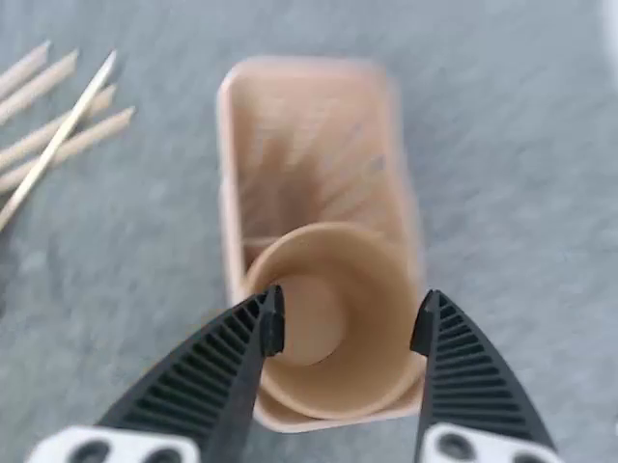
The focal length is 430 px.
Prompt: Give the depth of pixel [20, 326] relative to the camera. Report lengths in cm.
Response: 28.2 cm

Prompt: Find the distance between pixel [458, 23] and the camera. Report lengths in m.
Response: 0.380 m

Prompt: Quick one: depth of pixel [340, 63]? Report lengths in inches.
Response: 13.9 in

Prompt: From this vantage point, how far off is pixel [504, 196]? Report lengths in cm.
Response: 35.9 cm

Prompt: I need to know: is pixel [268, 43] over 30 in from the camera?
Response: nope

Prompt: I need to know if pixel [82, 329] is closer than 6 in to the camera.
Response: nope

